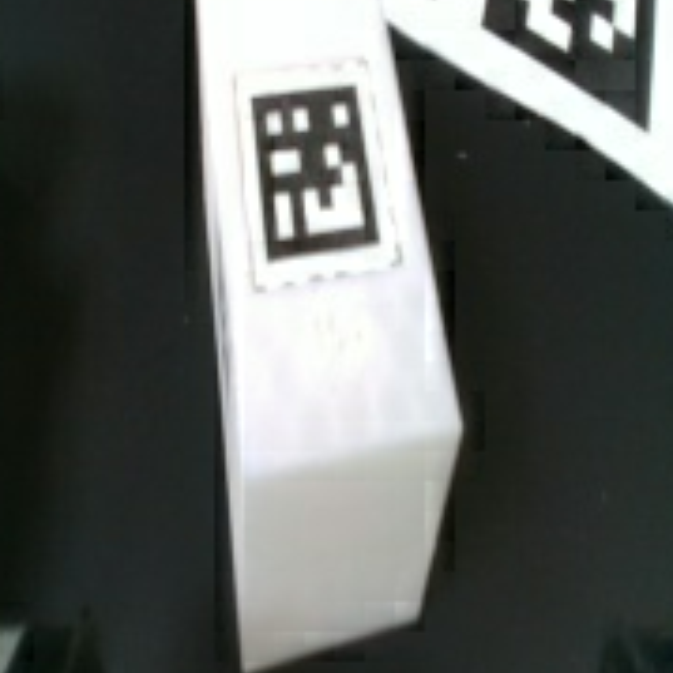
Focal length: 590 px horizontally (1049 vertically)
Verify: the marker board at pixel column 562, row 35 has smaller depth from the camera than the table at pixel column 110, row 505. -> Nope.
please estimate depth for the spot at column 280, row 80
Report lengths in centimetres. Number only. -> 10.7
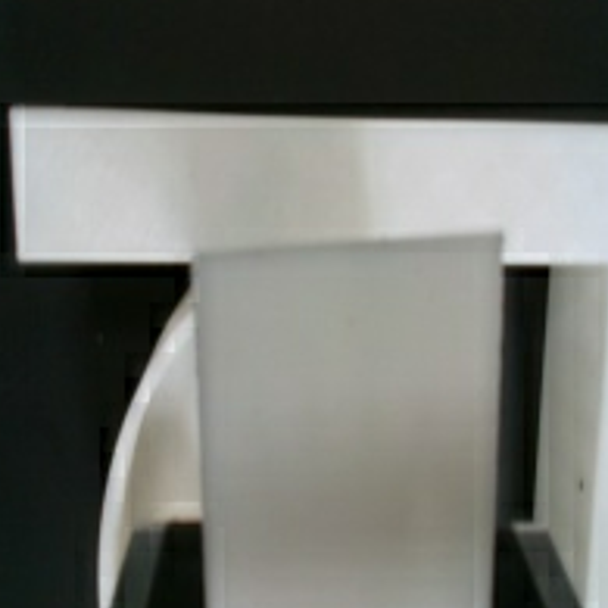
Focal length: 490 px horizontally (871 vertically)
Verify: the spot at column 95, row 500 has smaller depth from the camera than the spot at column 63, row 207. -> Nope.
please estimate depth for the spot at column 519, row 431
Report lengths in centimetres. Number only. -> 16.4
